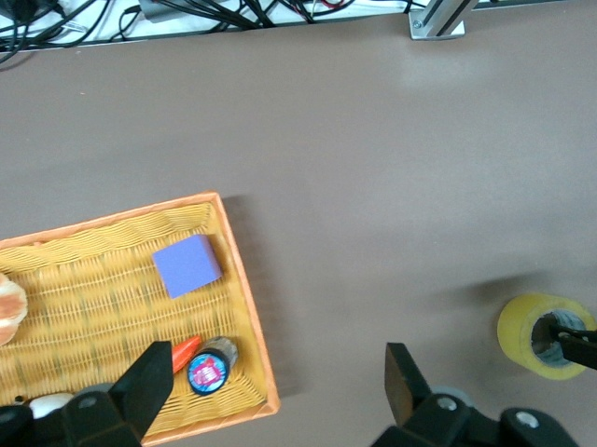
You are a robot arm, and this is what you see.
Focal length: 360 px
By how much should the gripper move forward to bring its tips level with the block? Roughly is fine. Reply in plain English.
=> Approx. 0.27 m.
sideways offset the block vs gripper
Roughly is fine. Reply in plain English.
=> 0.13 m left or so.
